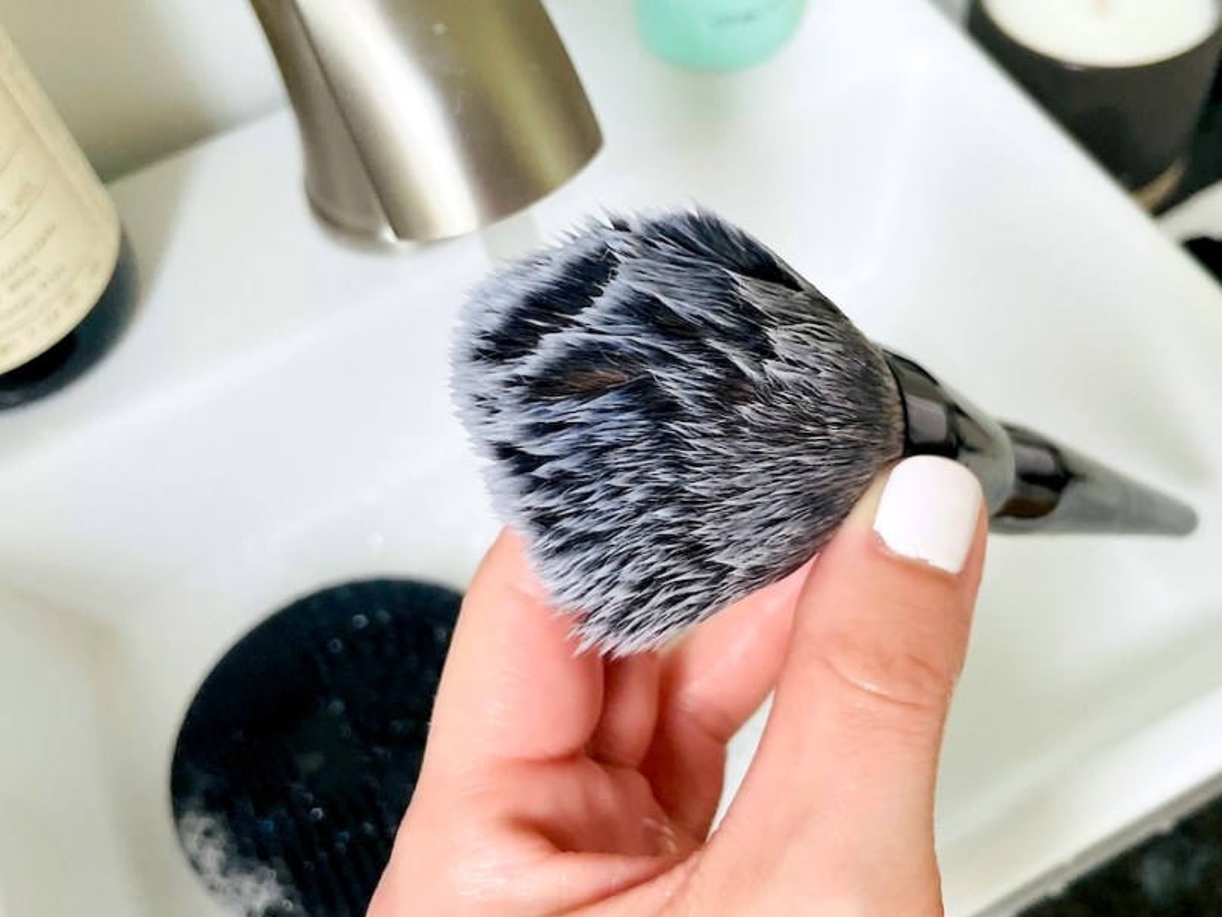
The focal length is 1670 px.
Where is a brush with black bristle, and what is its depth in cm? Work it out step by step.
Pixel: (713, 422)
Endpoints: (452, 380), (1190, 510)
Size in pixels = √((1190 - 452)² + (510 - 380)²) = 749 px
Physical size ≈ 11.5 cm
Distance = focal length × physical size / size in pixels = 1670 × 11.5 / 749 = 25.6 cm
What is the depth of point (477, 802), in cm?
30.3
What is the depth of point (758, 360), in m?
0.256
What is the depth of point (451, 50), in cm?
31.9
